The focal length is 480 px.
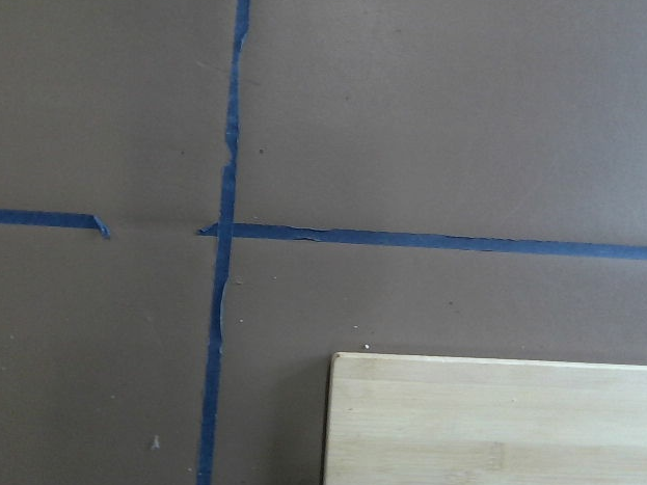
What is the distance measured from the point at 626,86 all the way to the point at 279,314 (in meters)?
0.32

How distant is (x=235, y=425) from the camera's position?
0.34 meters

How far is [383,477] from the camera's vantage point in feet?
1.06

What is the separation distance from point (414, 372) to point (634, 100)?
0.27m

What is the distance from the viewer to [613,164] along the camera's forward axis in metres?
0.37

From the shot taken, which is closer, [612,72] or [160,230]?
[160,230]

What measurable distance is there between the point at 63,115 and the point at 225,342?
7.73 inches

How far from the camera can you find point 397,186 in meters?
0.35

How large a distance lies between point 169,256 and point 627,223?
34.3cm

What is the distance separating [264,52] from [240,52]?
1.7cm

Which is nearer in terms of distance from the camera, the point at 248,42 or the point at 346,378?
the point at 346,378

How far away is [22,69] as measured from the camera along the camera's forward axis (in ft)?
1.11

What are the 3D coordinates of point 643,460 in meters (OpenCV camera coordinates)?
(0.228, 0.156, 0.340)

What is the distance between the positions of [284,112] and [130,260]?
152 millimetres

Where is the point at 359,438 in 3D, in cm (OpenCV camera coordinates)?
(2.5, 13.2, 32.4)

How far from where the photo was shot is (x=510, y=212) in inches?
14.15

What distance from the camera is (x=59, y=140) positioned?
33.8 centimetres

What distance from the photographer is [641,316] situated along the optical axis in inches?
14.25

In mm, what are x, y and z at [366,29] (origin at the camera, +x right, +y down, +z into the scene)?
(32, -160, 360)

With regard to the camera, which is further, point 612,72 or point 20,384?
point 612,72

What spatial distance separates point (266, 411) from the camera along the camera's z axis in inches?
13.25
